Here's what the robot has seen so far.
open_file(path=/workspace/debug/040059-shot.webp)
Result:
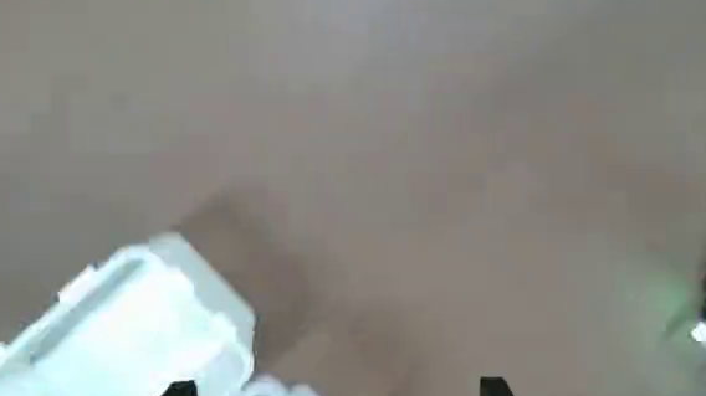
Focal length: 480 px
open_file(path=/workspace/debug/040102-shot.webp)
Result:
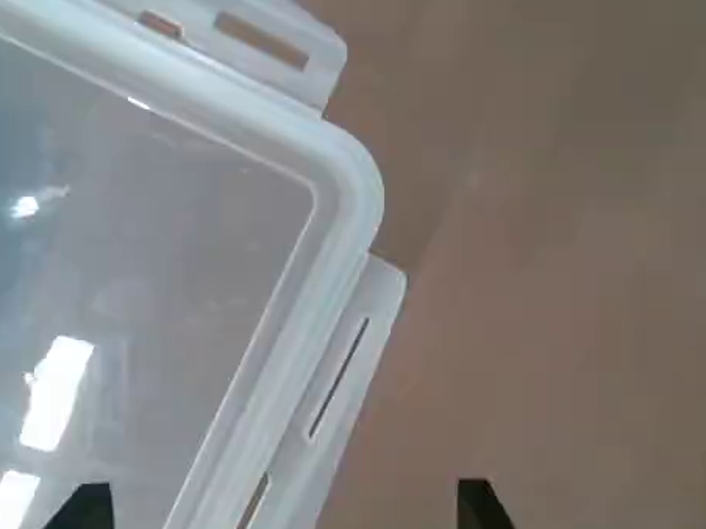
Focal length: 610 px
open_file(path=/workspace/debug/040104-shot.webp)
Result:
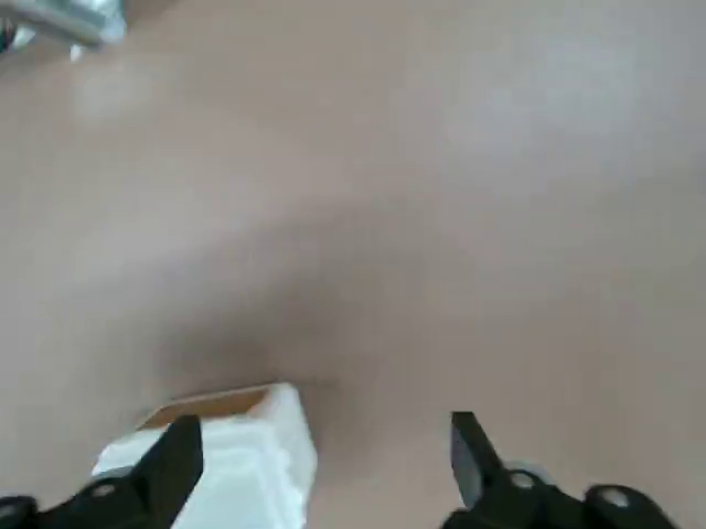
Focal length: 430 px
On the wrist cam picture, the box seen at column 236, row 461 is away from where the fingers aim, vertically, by 18.1 cm down.
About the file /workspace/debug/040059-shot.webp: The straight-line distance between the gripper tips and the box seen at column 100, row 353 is 43.5 cm.
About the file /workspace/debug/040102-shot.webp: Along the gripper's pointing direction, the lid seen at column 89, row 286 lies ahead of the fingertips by 12.2 cm.
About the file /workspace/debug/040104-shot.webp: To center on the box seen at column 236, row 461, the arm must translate left.
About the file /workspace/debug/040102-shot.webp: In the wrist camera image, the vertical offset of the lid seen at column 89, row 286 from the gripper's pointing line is 3.5 cm up.
